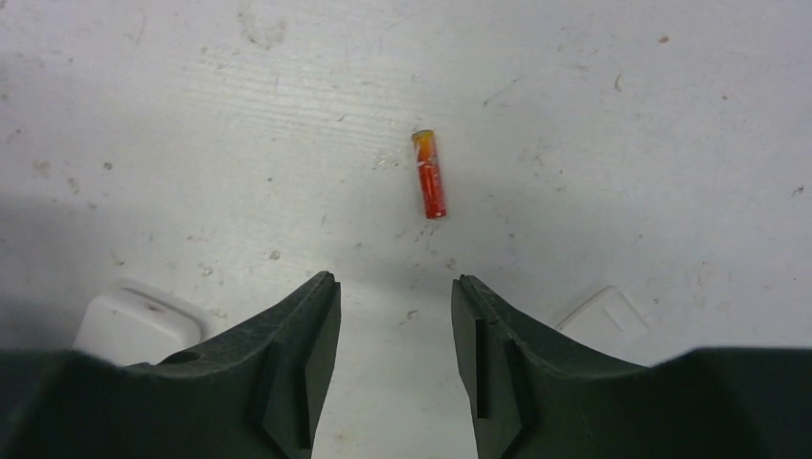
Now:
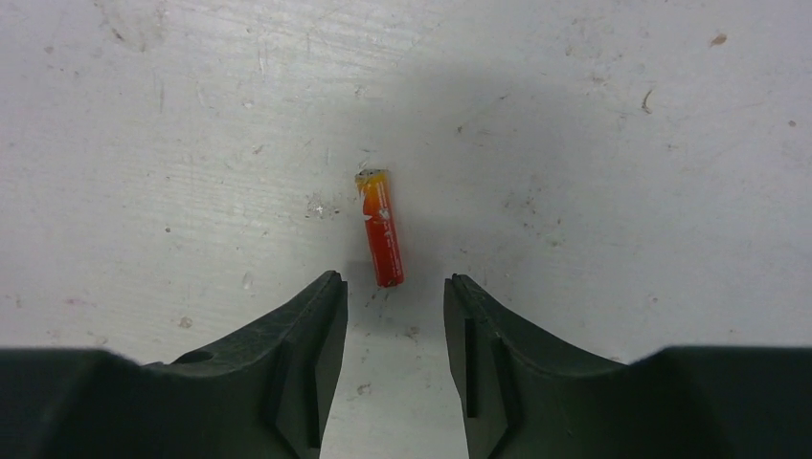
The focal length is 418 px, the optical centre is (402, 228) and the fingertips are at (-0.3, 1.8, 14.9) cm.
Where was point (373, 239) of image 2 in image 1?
[424, 180]
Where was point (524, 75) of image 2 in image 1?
[529, 64]
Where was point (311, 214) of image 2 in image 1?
[377, 167]
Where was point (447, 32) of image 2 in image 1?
[476, 36]
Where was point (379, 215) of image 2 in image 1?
[429, 162]
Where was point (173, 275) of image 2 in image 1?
[270, 216]
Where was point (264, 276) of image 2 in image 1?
[339, 216]
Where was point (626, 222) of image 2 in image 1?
[612, 172]
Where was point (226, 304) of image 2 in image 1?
[308, 240]
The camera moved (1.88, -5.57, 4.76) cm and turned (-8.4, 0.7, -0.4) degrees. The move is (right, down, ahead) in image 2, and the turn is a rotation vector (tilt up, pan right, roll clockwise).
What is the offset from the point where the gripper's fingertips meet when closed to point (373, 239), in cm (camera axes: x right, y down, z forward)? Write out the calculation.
Same point in image 1: (424, 180)
Lens distortion: small
Without the rotation = (424, 180) rotated by (8.4, -0.7, 0.4) degrees = (420, 117)
Shift in y = 117 - 239 = -122 px
Pixels from centre = 117 - 228 = -111 px
Depth = (focal length * move down - pixels from centre * move ahead) / shift = (418 * (-5.57) - (-111) * 4.76) / (-122) = (-2328.26 - (-528.36)) / (-122) = -1799.9 / (-122) = 14.8 cm
Right of the camera = (x - centre x) * depth / focal length = (373 - 402) * 14.8 / 418 = -1.0 cm
Down from the camera = (y - centre y) * depth / focal length = (239 - 228) * 14.8 / 418 = 0.4 cm
From the fingertips = (right, down, depth) - fingertips = (-1.0, 0.4, 14.8) - (-0.3, 1.8, 14.9) = (-0.7, -1.4, -0.1) cm
Would closing now pinch that exact spot? maybe
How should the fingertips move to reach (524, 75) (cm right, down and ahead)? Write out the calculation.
Same point in image 1: (529, 64)
Lens distortion: small
Without the rotation = (529, 64) rotated by (8.4, -0.7, 0.4) degrees = (534, -10)
Shift in y = -10 - 75 = -85 px
Pixels from centre = -10 - 228 = -238 px
Depth = (focal length * move down - pixels from centre * move ahead) / shift = (418 * (-5.57) - (-238) * 4.76) / (-85) = (-2328.26 - (-1132.88)) / (-85) = -1195.38 / (-85) = 14.1 cm
Right of the camera = (x - centre x) * depth / focal length = (524 - 402) * 14.1 / 418 = 4.1 cm
Down from the camera = (y - centre y) * depth / focal length = (75 - 228) * 14.1 / 418 = -5.2 cm
From the fingertips = (right, down, depth) - fingertips = (4.1, -5.2, 14.1) - (-0.3, 1.8, 14.9) = (4.4, -7.0, -0.8) cm
Would closing now pinch that exact spot? no
